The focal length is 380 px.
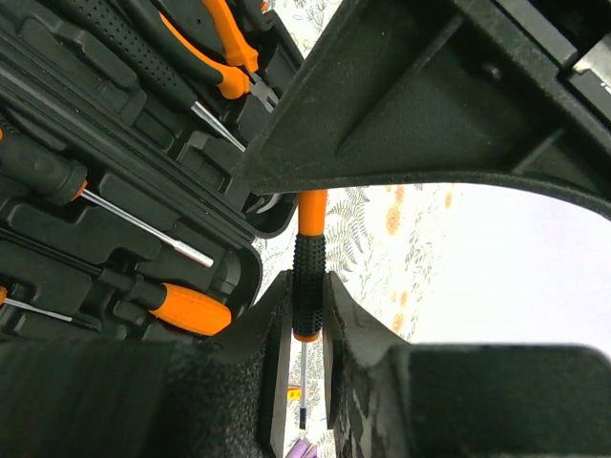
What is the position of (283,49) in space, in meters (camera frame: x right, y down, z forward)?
(-0.020, -0.143, 0.288)

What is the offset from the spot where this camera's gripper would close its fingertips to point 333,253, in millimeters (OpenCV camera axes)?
(29, 4, 279)

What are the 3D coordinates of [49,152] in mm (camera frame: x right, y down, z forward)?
(-127, -40, 181)

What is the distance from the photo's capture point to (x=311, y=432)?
43.9 centimetres

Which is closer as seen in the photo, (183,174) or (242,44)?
(183,174)

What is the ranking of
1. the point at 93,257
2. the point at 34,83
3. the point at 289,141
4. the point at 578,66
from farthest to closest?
the point at 93,257, the point at 34,83, the point at 289,141, the point at 578,66

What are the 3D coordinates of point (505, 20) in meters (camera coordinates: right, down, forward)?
(0.043, -0.047, 0.081)

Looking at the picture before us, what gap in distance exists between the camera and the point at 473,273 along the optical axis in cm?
68.6

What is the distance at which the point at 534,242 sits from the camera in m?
0.654

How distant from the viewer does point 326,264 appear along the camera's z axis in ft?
1.380

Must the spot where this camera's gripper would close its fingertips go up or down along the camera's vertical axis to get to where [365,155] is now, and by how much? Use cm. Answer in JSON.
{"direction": "up", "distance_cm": 4.2}

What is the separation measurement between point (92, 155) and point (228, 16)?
13.2 cm

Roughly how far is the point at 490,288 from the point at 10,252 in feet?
2.212

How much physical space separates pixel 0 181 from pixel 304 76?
0.159m

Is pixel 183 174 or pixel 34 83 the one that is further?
pixel 183 174

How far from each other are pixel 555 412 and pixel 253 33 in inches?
11.48

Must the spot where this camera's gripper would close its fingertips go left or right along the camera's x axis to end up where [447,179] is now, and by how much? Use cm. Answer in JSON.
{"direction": "right", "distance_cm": 4.0}

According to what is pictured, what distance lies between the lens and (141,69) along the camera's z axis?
8.51 inches

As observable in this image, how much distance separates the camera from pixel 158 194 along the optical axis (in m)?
0.226

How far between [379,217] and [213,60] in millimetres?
315

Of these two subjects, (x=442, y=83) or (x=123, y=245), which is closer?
(x=442, y=83)

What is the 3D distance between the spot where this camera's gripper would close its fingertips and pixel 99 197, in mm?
133

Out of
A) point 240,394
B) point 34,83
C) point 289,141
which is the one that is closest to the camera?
point 240,394

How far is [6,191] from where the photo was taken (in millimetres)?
176

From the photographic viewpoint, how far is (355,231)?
0.458 m

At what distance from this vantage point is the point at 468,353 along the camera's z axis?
0.033m
